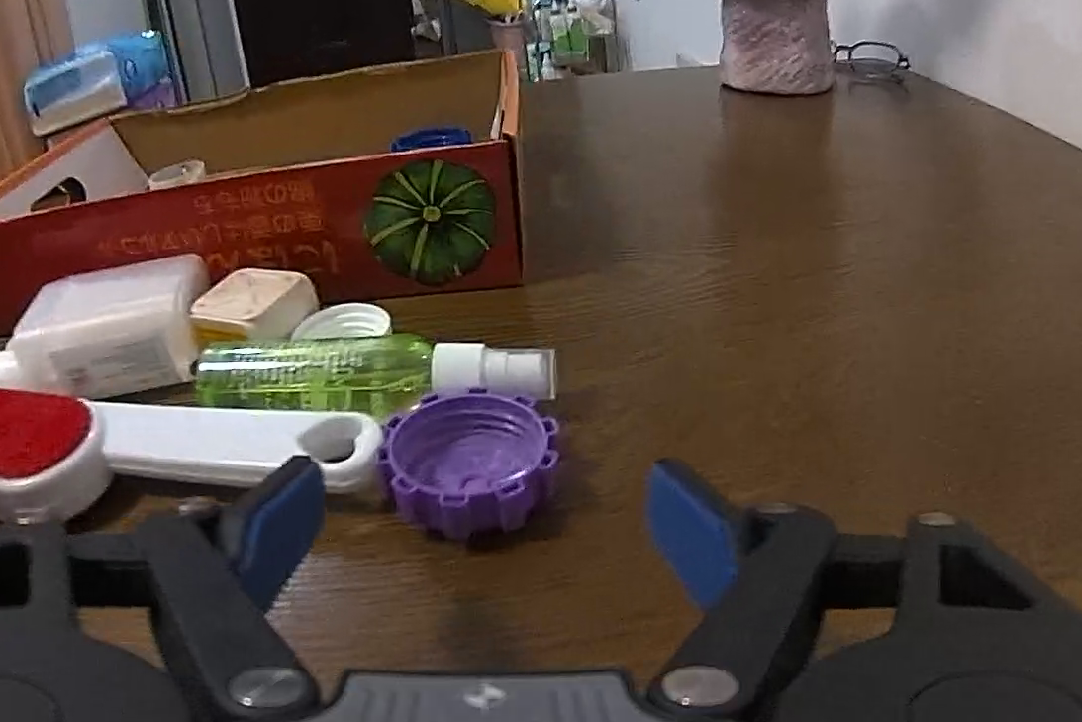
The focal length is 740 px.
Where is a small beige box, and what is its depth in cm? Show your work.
Position in the image: (253, 306)
Edges: (191, 310), (318, 299)
Apparent span = √((318 - 191)² + (310 - 299)²) = 127 px
Real span ≈ 5.4 cm
Depth = focal length × real span / apparent span = 740 × 5.4 / 127 = 31.5 cm
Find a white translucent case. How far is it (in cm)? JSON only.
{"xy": [105, 331], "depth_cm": 28.2}
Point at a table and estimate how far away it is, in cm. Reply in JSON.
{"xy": [882, 296], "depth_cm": 29.7}
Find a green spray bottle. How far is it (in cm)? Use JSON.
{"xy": [328, 370], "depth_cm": 24.8}
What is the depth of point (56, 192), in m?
0.455
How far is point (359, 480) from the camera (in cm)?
21.7
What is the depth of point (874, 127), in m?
0.504
